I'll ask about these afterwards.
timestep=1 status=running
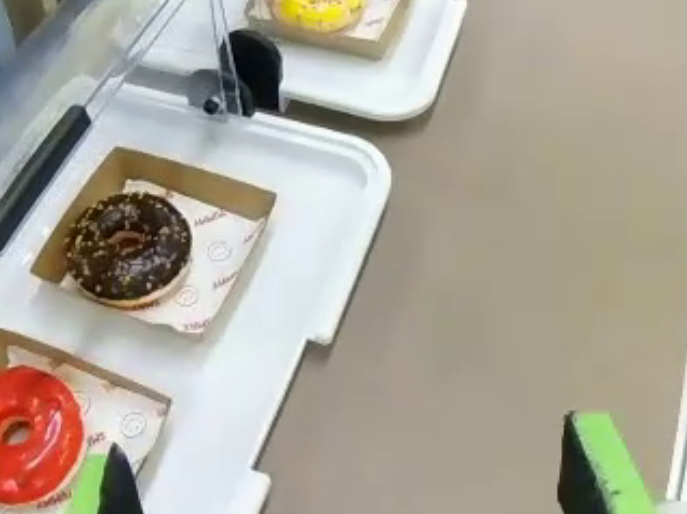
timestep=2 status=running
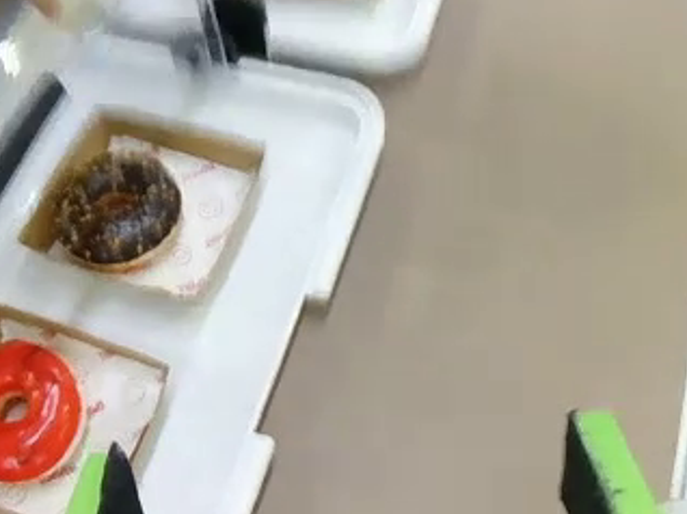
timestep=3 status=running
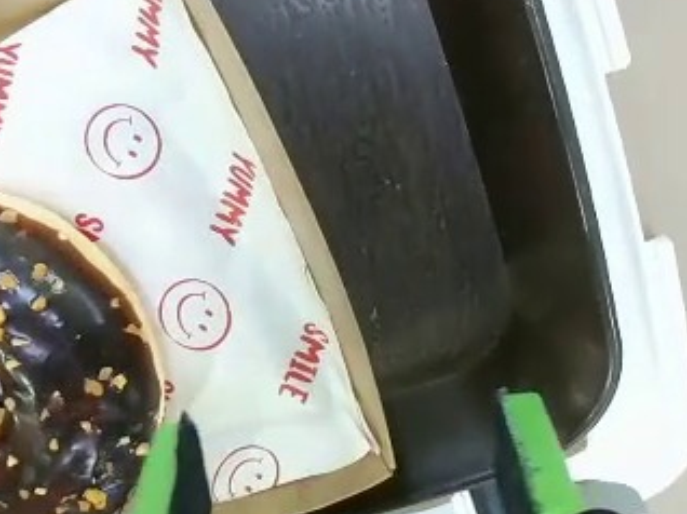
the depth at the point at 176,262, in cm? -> Approximately 15.7 cm.
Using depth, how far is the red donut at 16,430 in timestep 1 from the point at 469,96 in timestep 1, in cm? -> Estimated: 46.5 cm.
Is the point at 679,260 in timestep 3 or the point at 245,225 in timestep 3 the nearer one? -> The point at 245,225 in timestep 3 is closer.
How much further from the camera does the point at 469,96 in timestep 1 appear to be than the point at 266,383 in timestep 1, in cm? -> Roughly 16.6 cm.
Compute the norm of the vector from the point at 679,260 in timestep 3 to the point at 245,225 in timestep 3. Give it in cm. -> Roughly 35.9 cm in a straight line.
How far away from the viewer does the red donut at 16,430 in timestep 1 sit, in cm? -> The depth is 47.2 cm.
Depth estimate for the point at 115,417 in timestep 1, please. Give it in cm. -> About 48.3 cm from the camera.
